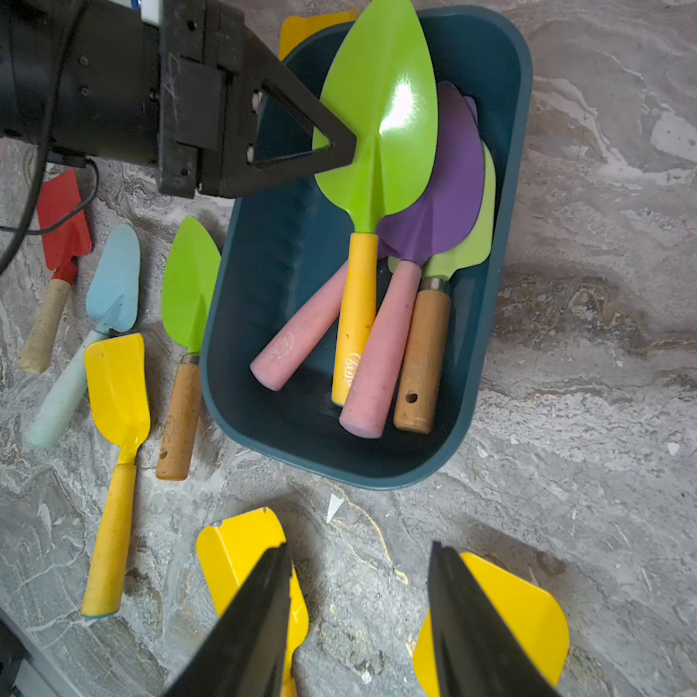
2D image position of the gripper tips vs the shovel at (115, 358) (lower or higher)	lower
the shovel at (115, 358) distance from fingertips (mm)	319
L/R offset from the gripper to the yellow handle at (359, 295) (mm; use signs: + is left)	4
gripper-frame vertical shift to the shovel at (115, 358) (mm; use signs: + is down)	70
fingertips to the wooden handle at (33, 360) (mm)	383
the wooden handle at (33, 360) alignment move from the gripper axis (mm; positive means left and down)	(291, 77)
